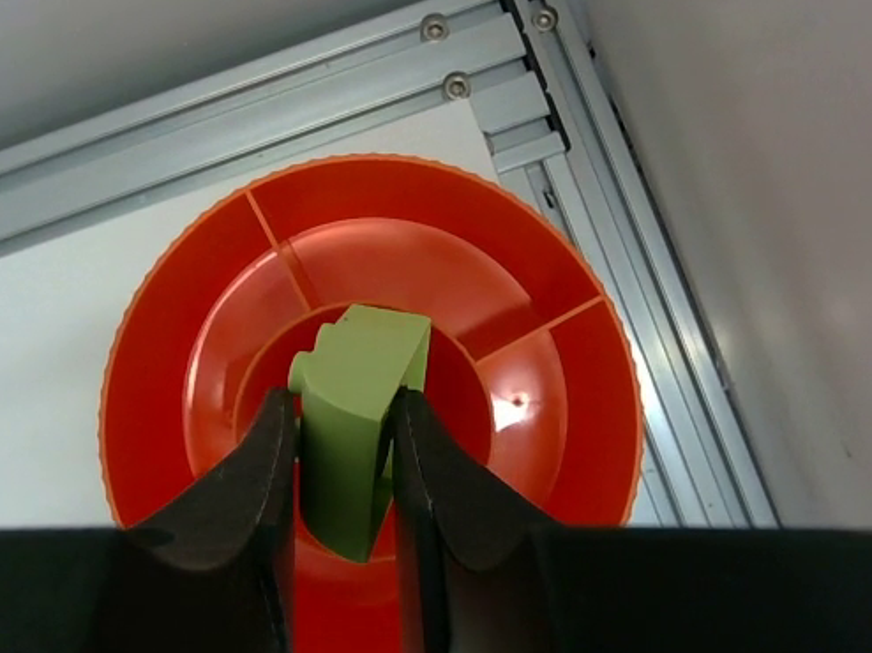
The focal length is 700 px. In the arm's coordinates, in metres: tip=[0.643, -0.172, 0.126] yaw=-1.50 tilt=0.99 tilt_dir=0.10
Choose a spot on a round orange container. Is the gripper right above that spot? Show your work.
Round orange container: pixel (532, 382)
Going straight down, the gripper lands at: (349, 404)
Error right in the image ≈ 0.056 m
Error up in the image ≈ 0.006 m
Image right, in the arm's axes = (cos(yaw), sin(yaw)) = (cos(-1.50), sin(-1.50)) = (0.071, -0.997)
Image up, in the arm's axes = (-sin(yaw), cos(yaw)) = (0.997, 0.071)
Move = error right × image right + error up × image up = 0.056 × (0.071, -0.997) + 0.006 × (0.997, 0.071) = (0.010, -0.055) m
Target = tip + move = (0.643, -0.172) + (0.010, -0.055) = (0.653, -0.227) m
Length of the move = √(0.010² + (-0.055)²) = 0.056 m
Lined up (within 0.02 m)? 0.056 ≥ 0.02, so no
